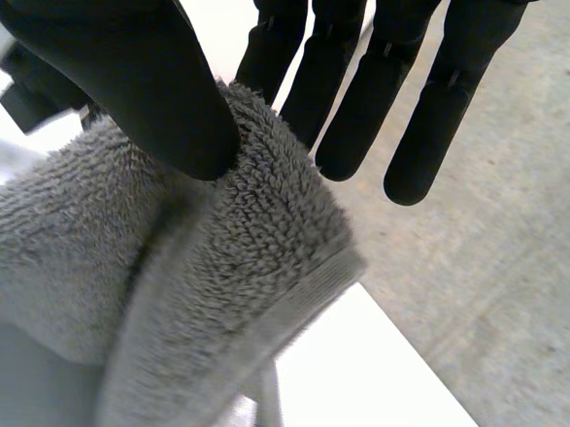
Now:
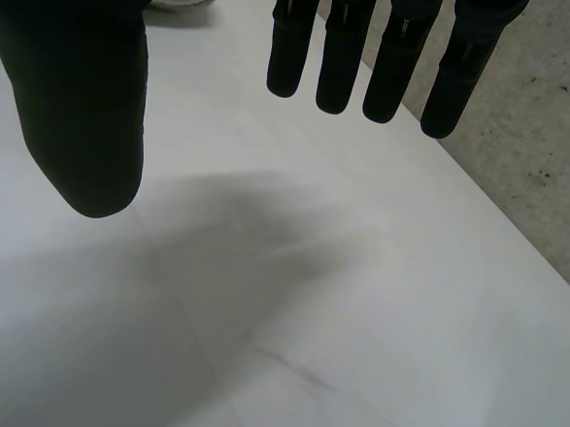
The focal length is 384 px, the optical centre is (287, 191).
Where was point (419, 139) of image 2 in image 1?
[437, 408]
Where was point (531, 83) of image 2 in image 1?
[549, 353]
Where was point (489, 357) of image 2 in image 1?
out of view
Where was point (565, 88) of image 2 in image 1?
out of view
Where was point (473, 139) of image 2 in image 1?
[497, 406]
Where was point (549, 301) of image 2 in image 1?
out of view
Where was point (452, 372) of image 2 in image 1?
out of view
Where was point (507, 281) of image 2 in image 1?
out of view
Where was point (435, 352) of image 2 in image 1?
out of view
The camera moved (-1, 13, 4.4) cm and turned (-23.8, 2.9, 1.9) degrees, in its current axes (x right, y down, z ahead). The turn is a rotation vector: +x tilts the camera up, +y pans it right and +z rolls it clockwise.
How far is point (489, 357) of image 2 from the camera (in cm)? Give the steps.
Same point in image 1: out of view, so can't triangulate
Depth ≈ 27.0 cm
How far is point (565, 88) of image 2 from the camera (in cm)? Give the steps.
Same point in image 1: out of view, so can't triangulate
Depth ≈ 50.4 cm
